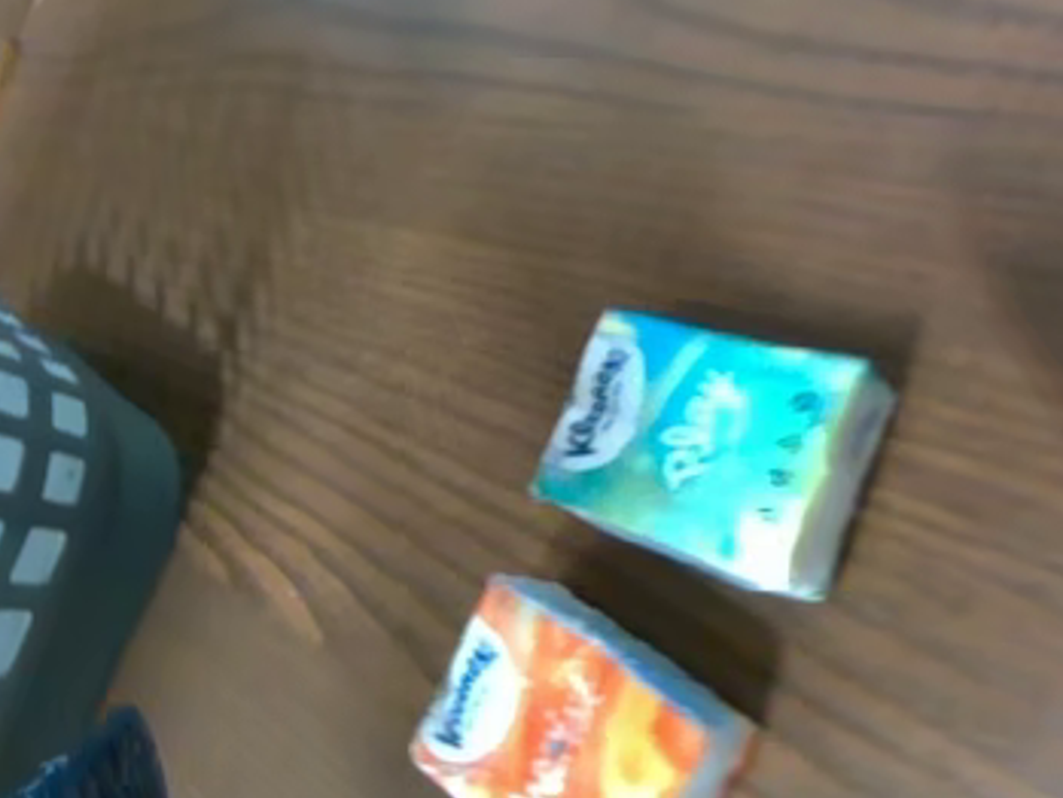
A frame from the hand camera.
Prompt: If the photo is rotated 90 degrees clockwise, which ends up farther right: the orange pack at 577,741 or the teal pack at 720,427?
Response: the teal pack

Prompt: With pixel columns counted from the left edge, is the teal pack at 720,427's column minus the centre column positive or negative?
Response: positive

